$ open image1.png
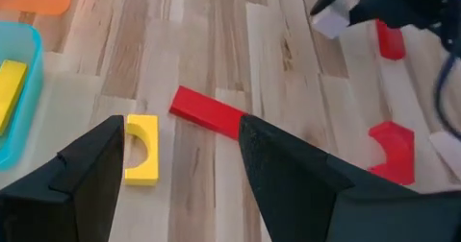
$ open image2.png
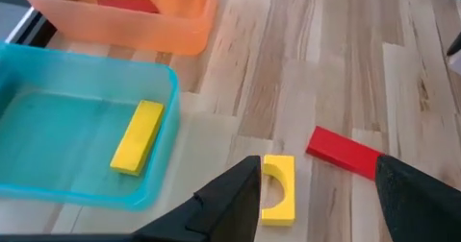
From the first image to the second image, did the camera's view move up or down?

up

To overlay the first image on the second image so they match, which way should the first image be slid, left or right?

right

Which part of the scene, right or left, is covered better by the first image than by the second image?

right

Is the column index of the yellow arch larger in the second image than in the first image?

yes

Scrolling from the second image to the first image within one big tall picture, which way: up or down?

down

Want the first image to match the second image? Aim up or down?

up

